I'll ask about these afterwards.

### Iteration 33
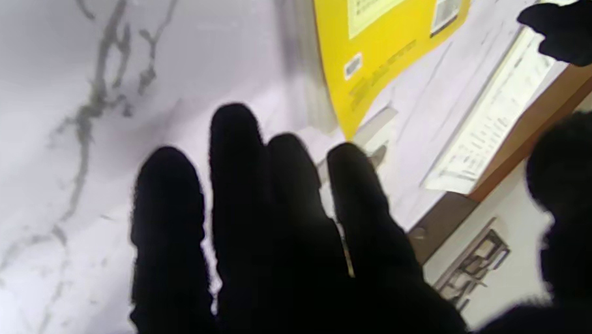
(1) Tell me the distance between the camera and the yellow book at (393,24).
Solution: 19.2 centimetres.
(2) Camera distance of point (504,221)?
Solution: 56.9 centimetres.

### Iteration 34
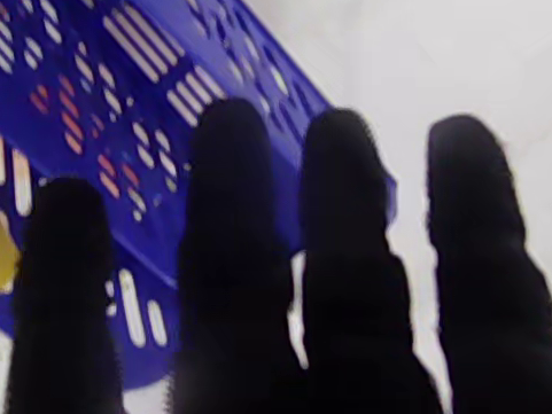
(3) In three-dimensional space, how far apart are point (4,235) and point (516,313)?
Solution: 22.2 centimetres.
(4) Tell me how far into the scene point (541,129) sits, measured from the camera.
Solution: 54.0 centimetres.
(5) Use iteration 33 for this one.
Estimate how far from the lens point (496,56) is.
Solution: 31.2 centimetres.

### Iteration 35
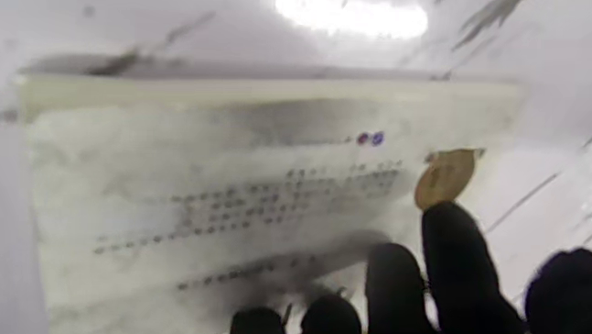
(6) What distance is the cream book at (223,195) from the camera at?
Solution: 13.8 centimetres.
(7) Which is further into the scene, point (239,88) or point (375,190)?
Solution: Point (375,190).
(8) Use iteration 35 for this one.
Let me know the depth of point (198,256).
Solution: 14.6 centimetres.
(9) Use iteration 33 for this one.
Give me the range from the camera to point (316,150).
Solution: 20.9 centimetres.

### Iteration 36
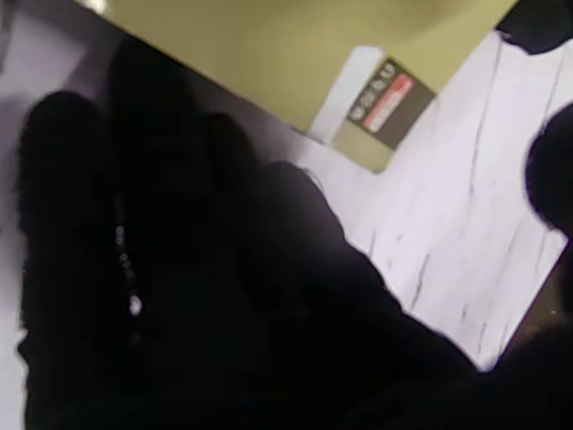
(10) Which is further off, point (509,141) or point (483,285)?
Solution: Point (483,285).

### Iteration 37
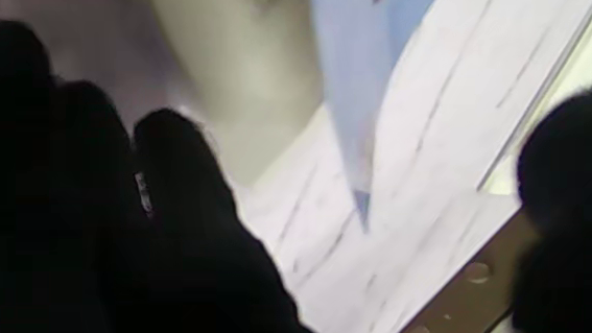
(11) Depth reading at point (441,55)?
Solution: 24.1 centimetres.

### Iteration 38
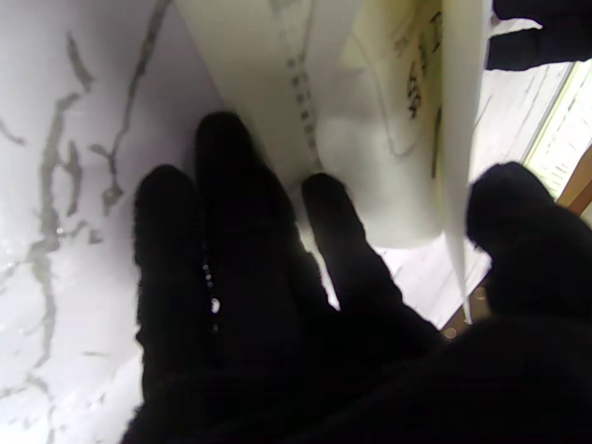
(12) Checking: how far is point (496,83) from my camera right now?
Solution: 19.2 centimetres.
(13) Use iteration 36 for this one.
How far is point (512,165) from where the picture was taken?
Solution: 25.3 centimetres.
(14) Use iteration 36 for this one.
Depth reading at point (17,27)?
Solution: 9.6 centimetres.
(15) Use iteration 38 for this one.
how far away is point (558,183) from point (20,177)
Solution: 45.2 centimetres.
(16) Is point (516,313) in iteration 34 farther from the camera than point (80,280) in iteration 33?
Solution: No.
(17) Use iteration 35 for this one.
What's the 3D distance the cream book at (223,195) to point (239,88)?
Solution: 3.0 centimetres.
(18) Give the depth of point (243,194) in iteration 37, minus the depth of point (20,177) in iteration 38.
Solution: 10.6 centimetres.
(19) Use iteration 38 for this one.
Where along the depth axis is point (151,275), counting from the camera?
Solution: 8.5 centimetres.
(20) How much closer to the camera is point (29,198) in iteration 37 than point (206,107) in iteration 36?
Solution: 5.0 centimetres.
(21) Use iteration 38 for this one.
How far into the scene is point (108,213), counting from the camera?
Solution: 10.2 centimetres.
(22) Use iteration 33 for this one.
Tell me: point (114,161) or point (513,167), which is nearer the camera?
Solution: Point (114,161).
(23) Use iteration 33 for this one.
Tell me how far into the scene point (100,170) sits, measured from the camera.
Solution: 13.0 centimetres.
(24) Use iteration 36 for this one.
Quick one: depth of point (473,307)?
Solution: 28.5 centimetres.
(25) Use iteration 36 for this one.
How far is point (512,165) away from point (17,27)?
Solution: 23.0 centimetres.
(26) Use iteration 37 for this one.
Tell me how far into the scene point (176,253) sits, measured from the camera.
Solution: 8.3 centimetres.
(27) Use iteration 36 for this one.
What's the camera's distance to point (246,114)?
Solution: 14.1 centimetres.
